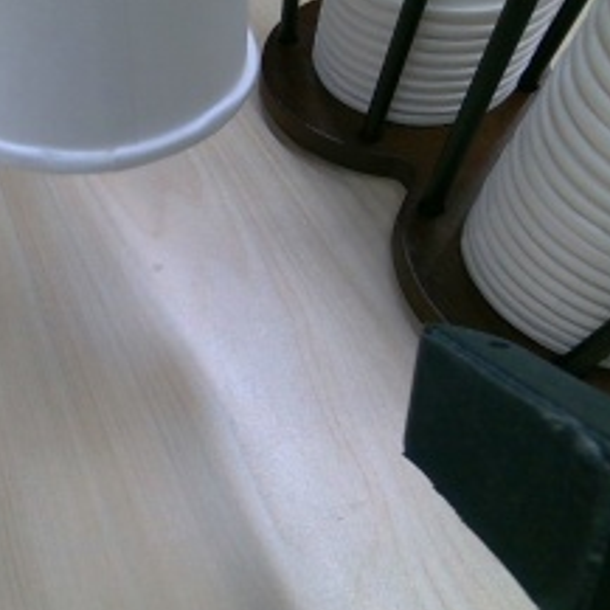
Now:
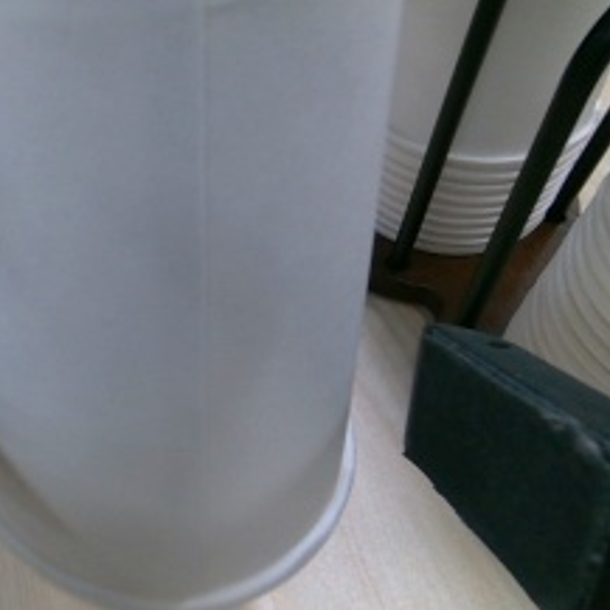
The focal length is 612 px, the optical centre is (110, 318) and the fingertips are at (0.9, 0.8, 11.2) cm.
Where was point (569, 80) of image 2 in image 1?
out of view
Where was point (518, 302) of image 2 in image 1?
[490, 169]
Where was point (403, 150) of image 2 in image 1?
[375, 4]
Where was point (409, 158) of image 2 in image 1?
[383, 16]
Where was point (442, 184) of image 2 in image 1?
[418, 43]
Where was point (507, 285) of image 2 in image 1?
[479, 153]
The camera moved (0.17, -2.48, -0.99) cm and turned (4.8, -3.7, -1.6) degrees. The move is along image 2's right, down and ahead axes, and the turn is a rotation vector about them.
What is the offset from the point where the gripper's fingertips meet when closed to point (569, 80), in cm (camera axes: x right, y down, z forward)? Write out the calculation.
Same point in image 1: out of view, so can't triangulate
Depth ≈ 13.0 cm
Right of the camera ≈ 9.9 cm
Down from the camera ≈ -5.1 cm
Offset = (right, down, depth) - fingertips = (9.9, -5.1, 13.0) - (0.9, 0.8, 11.2) = (9.0, -5.9, 1.8) cm
Is that point where the fingertips would close? no
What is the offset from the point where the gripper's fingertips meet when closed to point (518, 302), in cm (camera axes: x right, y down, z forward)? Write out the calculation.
Same point in image 1: (490, 169)
Lens distortion: small
Without the rotation = (490, 169) rotated by (-4.8, 3.7, 1.6) degrees = (544, 229)
Parallax in y = 229 - 302 = -73 px
Pixels from centre = 229 - 318 = -89 px
Depth = (focal length * move down - pixels from centre * move ahead) / parallax = (612 * (-2.48) - (-89) * (-0.99)) / (-73) = (-1517.76 - 88.11) / (-73) = -1605.87 / (-73) = 22.0 cm
Right of the camera ≈ 14.8 cm
Down from the camera ≈ -0.6 cm
Offset = (right, down, depth) - fingertips = (14.8, -0.6, 22.0) - (0.9, 0.8, 11.2) = (13.9, -1.4, 10.8) cm
Is that point where the fingertips would close? no
